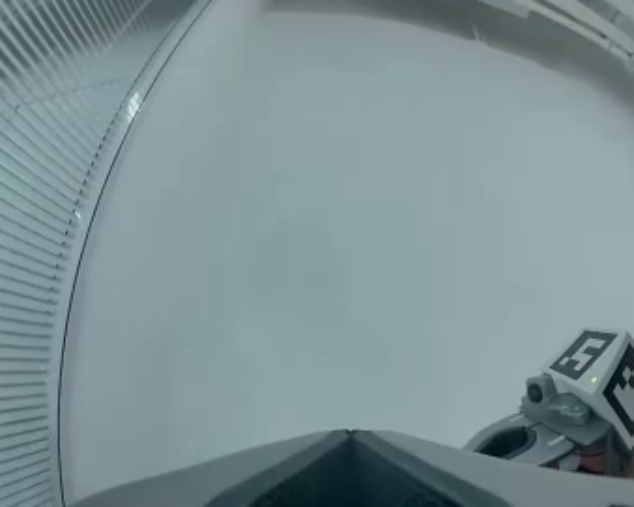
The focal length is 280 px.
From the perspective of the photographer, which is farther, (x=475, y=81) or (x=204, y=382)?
(x=475, y=81)

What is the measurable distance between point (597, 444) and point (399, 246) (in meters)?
0.71

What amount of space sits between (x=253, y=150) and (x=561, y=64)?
5.794 feet

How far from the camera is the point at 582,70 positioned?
3.716 ft

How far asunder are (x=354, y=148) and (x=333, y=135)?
0.09 meters

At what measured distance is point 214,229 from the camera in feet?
2.69

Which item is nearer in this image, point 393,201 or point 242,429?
point 242,429

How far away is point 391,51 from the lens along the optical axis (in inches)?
42.69

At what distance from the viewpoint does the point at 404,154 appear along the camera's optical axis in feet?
2.98

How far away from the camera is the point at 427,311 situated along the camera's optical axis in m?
0.75

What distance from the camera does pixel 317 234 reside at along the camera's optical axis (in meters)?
0.82

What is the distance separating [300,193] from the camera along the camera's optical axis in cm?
85.7

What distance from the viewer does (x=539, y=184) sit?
88.5 cm

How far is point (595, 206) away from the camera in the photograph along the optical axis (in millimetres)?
853

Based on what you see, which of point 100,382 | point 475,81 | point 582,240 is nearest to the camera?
point 100,382

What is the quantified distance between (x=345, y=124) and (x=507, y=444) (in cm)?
98.2

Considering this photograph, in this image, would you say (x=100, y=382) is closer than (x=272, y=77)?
Yes

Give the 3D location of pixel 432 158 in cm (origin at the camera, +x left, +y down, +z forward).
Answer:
(-38.8, -33.8, 90.6)

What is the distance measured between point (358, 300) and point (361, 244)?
0.17 meters

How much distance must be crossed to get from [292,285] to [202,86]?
0.73m

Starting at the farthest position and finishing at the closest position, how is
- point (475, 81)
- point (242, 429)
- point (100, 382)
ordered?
point (475, 81) > point (242, 429) > point (100, 382)

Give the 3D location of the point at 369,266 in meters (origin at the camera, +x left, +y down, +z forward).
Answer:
(-0.148, 0.036, 0.789)

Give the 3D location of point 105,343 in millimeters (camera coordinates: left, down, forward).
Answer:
(506, 195, 579)
